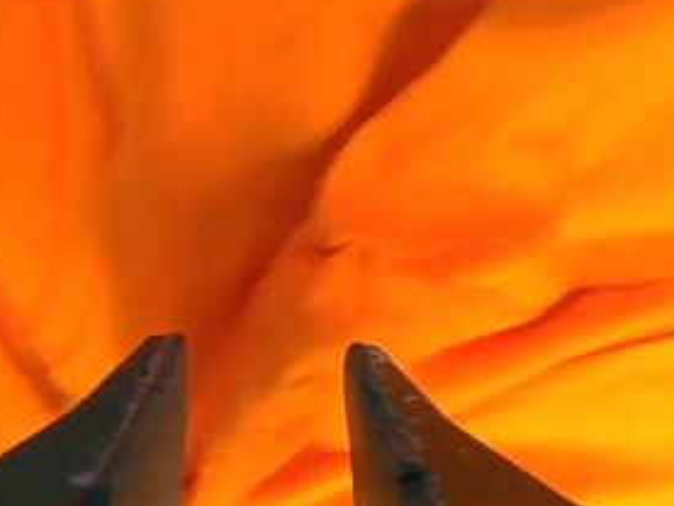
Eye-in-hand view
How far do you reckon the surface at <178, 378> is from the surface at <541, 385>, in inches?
About 4 in.
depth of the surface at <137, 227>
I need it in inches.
About 6 in.
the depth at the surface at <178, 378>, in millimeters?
About 145 mm.
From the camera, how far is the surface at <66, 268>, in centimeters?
About 16 cm.
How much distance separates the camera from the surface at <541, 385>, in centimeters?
About 22 cm.
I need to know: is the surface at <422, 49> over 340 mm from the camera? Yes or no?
No.
